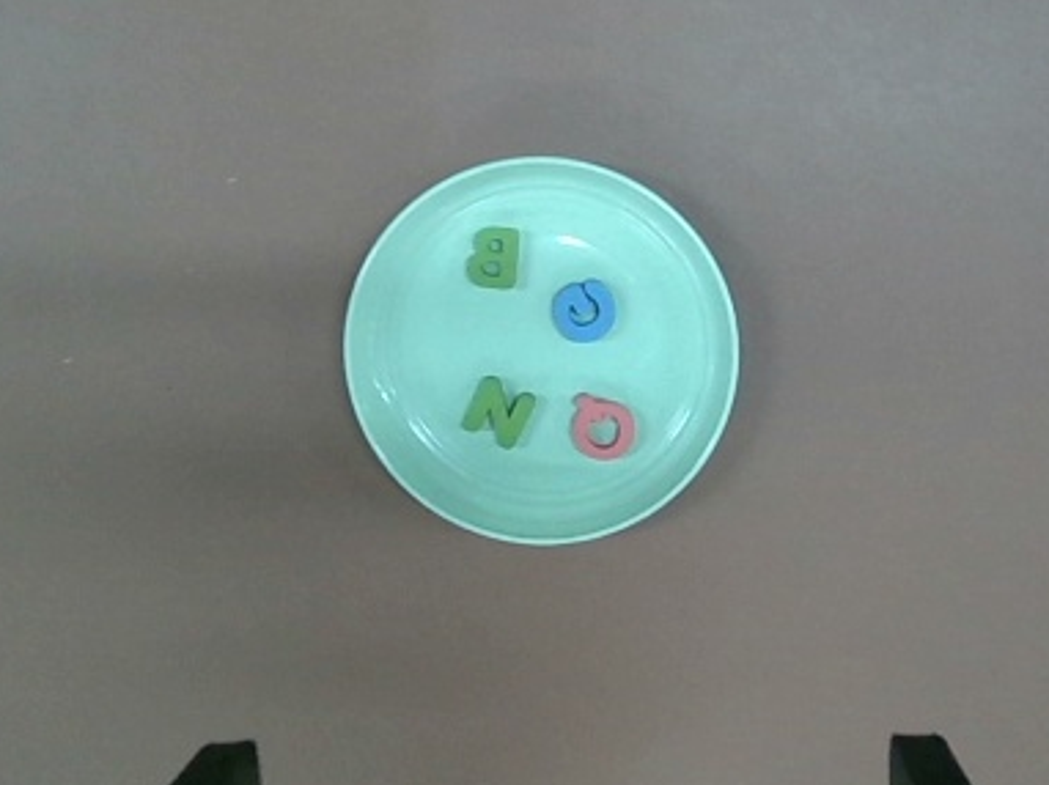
The mint green plate measures 198mm across.
From the viewpoint of this photo, the mint green plate is 552mm away.
